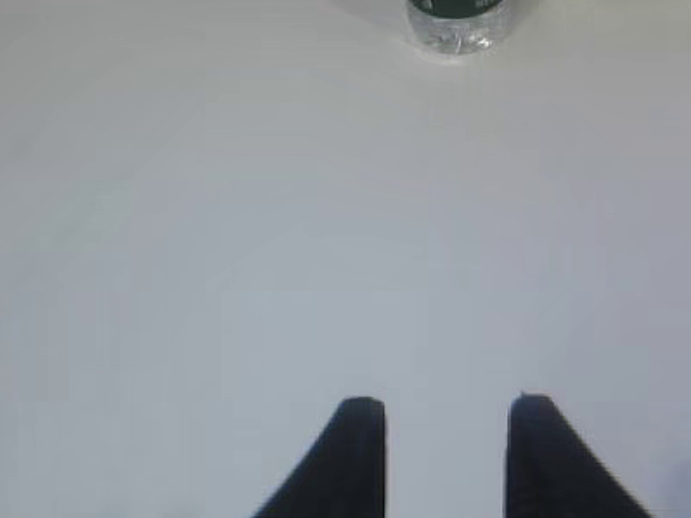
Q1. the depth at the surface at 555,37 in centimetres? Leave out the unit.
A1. 47.1

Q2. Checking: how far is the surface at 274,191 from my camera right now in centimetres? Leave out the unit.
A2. 43.5

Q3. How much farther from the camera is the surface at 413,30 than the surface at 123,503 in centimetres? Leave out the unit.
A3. 13.9

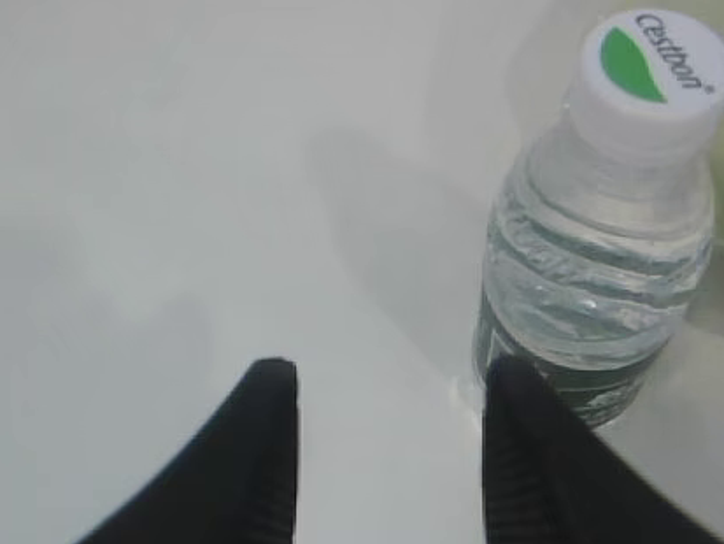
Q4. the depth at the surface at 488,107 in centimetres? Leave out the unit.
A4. 39.9

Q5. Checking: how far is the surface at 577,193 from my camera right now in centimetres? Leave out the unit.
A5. 20.7

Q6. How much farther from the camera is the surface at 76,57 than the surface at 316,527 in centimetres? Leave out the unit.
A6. 11.5

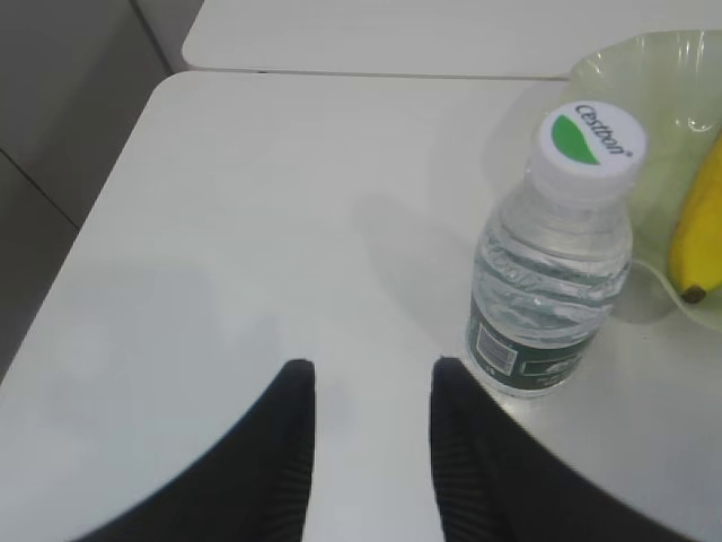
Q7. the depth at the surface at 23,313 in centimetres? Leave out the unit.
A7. 106.0

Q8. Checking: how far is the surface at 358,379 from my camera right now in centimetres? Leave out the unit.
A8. 31.8

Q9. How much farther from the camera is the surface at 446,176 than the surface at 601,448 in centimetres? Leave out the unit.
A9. 10.9

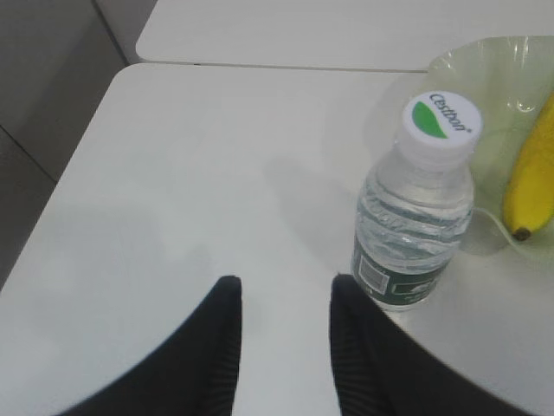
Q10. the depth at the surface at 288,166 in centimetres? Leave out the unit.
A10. 38.9

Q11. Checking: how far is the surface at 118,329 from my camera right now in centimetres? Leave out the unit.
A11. 31.9

